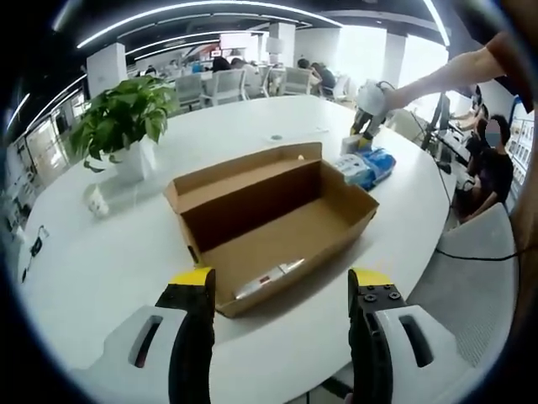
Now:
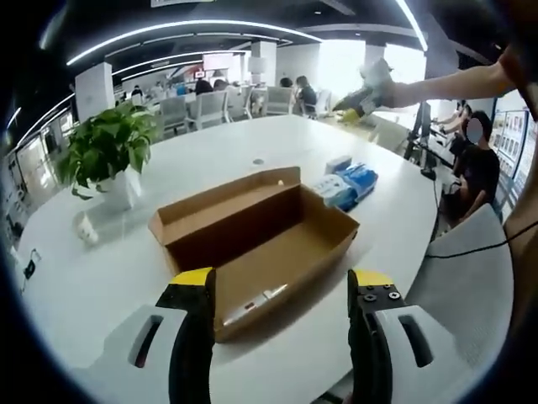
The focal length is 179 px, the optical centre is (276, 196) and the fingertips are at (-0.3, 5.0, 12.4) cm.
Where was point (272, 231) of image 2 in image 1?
[291, 204]
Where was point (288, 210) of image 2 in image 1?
[308, 185]
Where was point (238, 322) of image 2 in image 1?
[251, 297]
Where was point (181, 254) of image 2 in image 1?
[195, 224]
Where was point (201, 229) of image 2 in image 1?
[218, 198]
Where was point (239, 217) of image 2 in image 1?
[257, 189]
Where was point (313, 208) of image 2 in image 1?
[333, 184]
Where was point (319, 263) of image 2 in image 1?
[337, 240]
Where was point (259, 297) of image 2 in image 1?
[275, 270]
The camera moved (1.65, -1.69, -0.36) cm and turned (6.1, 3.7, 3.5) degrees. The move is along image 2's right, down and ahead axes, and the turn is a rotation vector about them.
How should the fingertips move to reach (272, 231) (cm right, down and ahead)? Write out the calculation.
Same point in image 1: (291, 204)
Lens distortion: small
Without the rotation = (291, 204) rotated by (-6.1, -3.7, -3.5) degrees = (281, 223)
Disparity in x = 281 − 272 = 9 px, too small to triangulate
Depth ≈ 37.7 cm
Right of the camera = (x − centre x) × depth / focal length = (272 − 276) × 37.7 / 179 = -0.8 cm
Down from the camera = (y − centre y) × depth / focal length = (231 − 196) × 37.7 / 179 = 7.4 cm
Offset = (right, down, depth) − fingertips = (-0.8, 7.4, 37.7) − (-0.3, 5.0, 12.4) = (-0.5, 2.4, 25.3) cm
Is that point where the fingertips would close? no
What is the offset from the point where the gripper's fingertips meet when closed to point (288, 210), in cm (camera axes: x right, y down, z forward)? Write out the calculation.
Same point in image 1: (308, 185)
Lens distortion: small
Without the rotation = (308, 185) rotated by (-6.1, -3.7, -3.5) degrees = (296, 203)
Disparity in x = 296 − 288 = 8 px, too small to triangulate
Depth ≈ 38.1 cm
Right of the camera ≈ 2.6 cm
Down from the camera ≈ 3.2 cm
Offset = (right, down, depth) − fingertips = (2.6, 3.2, 38.1) − (-0.3, 5.0, 12.4) = (2.9, -1.8, 25.7) cm
Is that point where the fingertips would close? no
